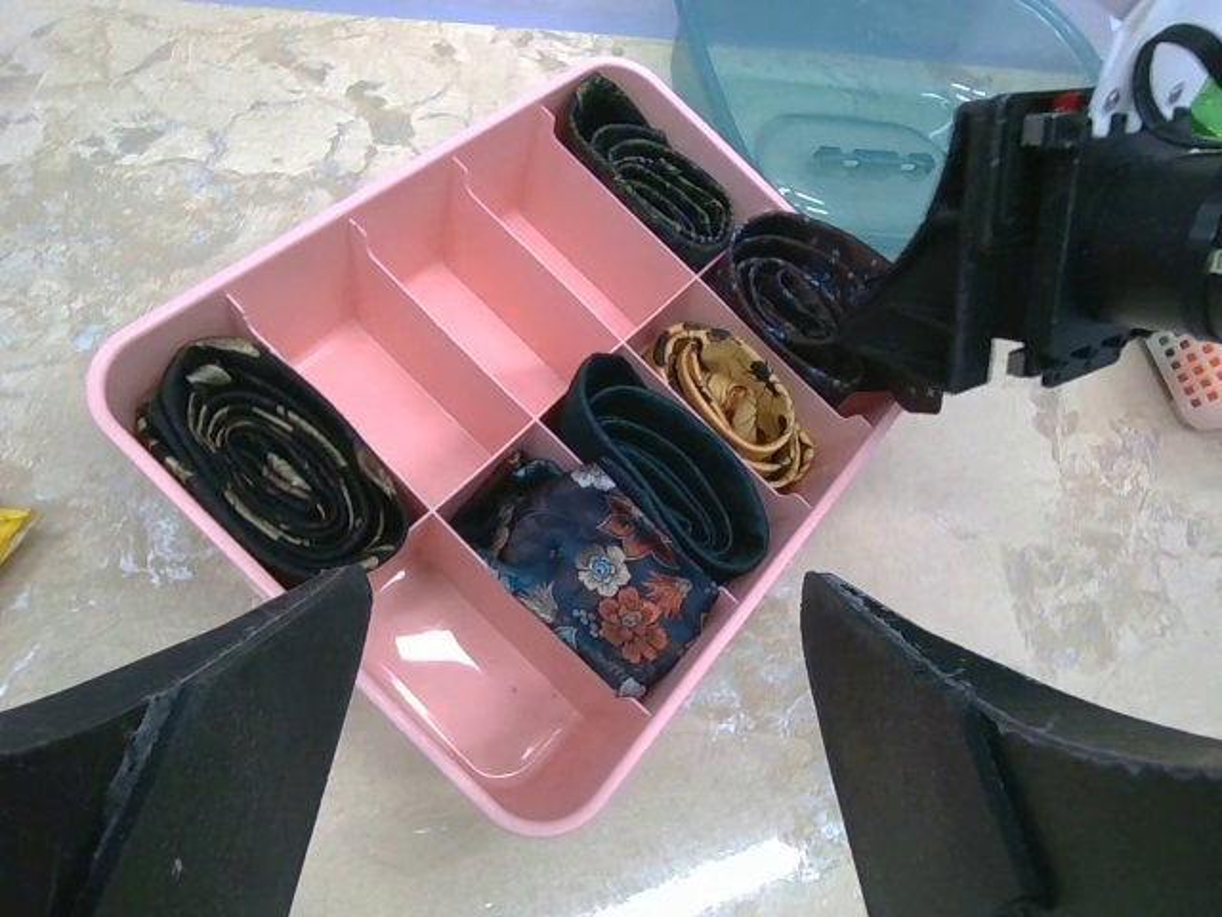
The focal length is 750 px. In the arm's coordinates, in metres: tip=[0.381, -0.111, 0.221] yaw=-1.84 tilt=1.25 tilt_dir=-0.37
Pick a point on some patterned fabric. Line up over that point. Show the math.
Patterned fabric: pixel (569, 545)
Spot straight below the gripper: (463, 692)
Gap right in the image ~ 0.030 m
Gap up in the image ~ 0.050 m
Image right, in the arm's axes = (cos(yaw), sin(yaw)) = (cos(-1.84), sin(-1.84)) = (-0.266, -0.964)
Image up, in the arm's axes = (-sin(yaw), cos(yaw)) = (0.964, -0.266)
Move = gap right * image right + gap up * image up = 0.030 * (-0.266, -0.964) + 0.050 * (0.964, -0.266) = (0.040, -0.042) m
Target = tip + move = (0.381, -0.111) + (0.040, -0.042) = (0.421, -0.153) m
Length of the move = sqrt(0.040**2 + (-0.042)**2) = 0.058 m
Lined up already (within 0.02 m)? 0.058 >= 0.02, so no
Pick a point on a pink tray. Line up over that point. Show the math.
Pink tray: pixel (422, 310)
Spot straight below the gripper: (463, 692)
Gap right in the image ~ -0.036 m
Gap up in the image ~ 0.157 m
Image right, in the arm's axes = (cos(yaw), sin(yaw)) = (cos(-1.84), sin(-1.84)) = (-0.266, -0.964)
Image up, in the arm's axes = (-sin(yaw), cos(yaw)) = (0.964, -0.266)
Move = gap right * image right + gap up * image up = -0.036 * (-0.266, -0.964) + 0.157 * (0.964, -0.266) = (0.161, -0.007) m
Target = tip + move = (0.381, -0.111) + (0.161, -0.007) = (0.542, -0.118) m
Length of the move = sqrt(0.161**2 + (-0.007)**2) = 0.161 m
Lined up already (within 0.02 m)? 0.161 >= 0.02, so no
